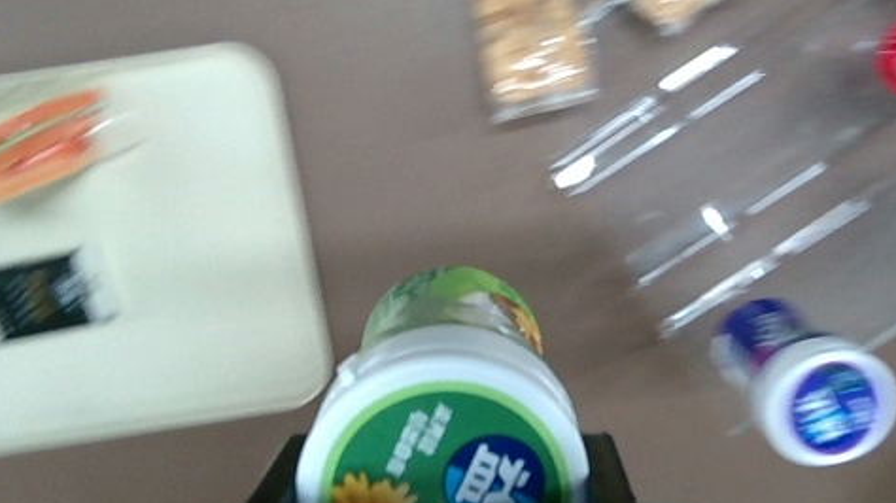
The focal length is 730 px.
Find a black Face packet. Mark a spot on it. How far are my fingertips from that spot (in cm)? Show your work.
Where the fingertips would meet: pixel (456, 461), depth ≈ 15.5 cm
Black Face packet: pixel (50, 294), depth ≈ 50.3 cm
Ahead = object depth - fingertip depth = 50.3 - 15.5 = 34.8 cm
Right of the fingertips ≈ -30.5 cm
Down from the fingertips ≈ 0.5 cm
Total distance = sqrt(ahead^2 + right^2 + down^2) = sqrt(34.8^2 + (-30.5)^2 + 0.5^2) = 46.3 cm
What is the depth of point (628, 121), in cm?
52.2
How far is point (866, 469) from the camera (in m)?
0.58
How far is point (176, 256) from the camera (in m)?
0.53
